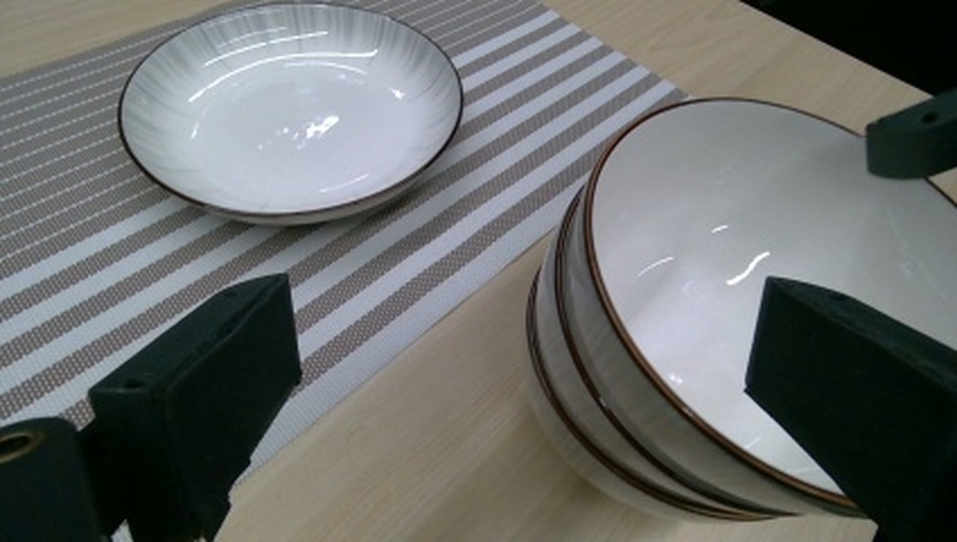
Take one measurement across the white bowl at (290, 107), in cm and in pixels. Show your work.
Actual size ~ 17.5 cm
Edge pixels: (120, 114), (459, 114)
Size in pixels = 459 - 120 = 339 px
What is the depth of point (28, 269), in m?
0.230
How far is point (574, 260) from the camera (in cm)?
12.5
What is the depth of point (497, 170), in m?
0.297
